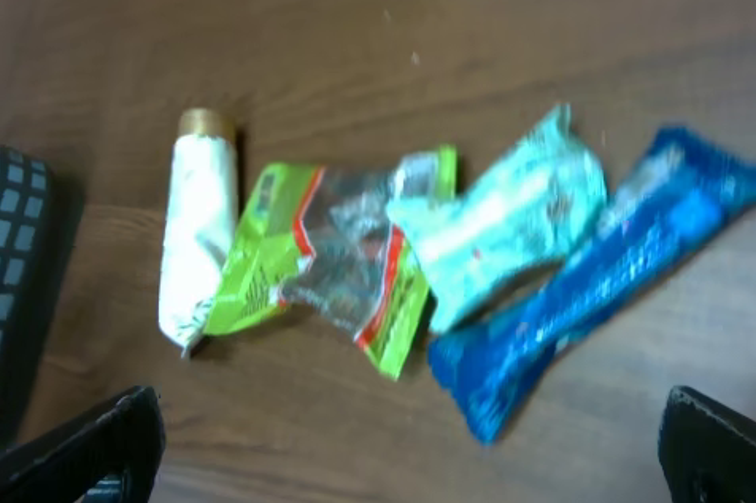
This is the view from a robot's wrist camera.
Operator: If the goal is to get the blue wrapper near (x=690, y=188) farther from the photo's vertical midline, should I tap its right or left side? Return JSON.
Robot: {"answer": "left"}
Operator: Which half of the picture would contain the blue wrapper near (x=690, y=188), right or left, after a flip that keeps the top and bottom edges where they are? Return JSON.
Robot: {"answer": "left"}
